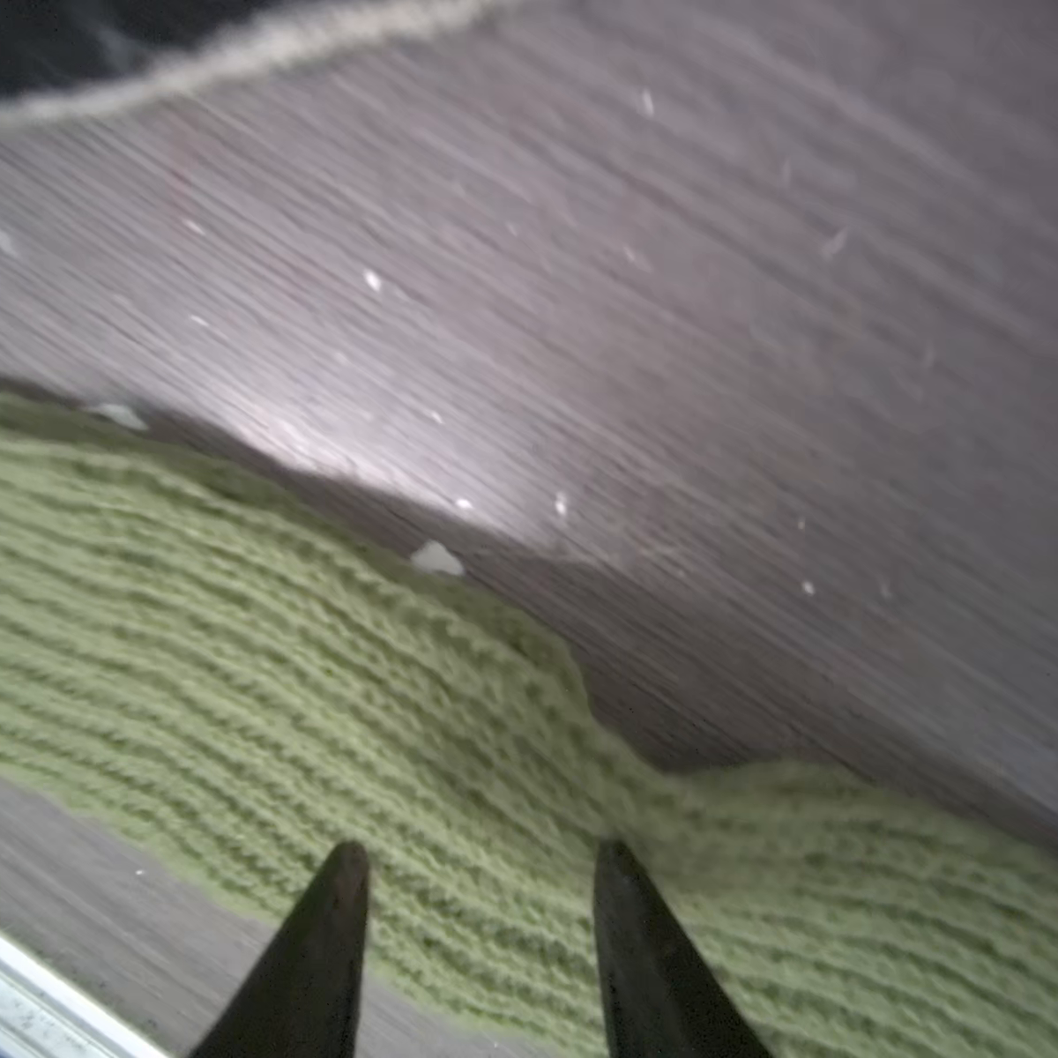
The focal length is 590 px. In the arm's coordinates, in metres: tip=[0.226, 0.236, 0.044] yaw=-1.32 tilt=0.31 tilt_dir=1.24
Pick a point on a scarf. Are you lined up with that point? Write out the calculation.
Scarf: pixel (226, 659)
Where the gripper would land: (545, 738)
Offset right in the image ≈ -0.064 m
Offset up in the image ≈ 0.016 m
Image right, in the arm's axes = (cos(yaw), sin(yaw)) = (cos(-1.32), sin(-1.32)) = (0.248, -0.969)
Image up, in the arm's axes = (-sin(yaw), cos(yaw)) = (0.969, 0.248)
Move = offset right × image right + offset up × image up = -0.064 × (0.248, -0.969) + 0.016 × (0.969, 0.248) = (0.000, 0.066) m
New position = tip + move = (0.226, 0.236) + (0.000, 0.066) = (0.226, 0.302) m
Distance to move = √(0.000² + 0.066²) = 0.066 m
Lined up (within 0.02 m)? 0.066 ≥ 0.02, so no
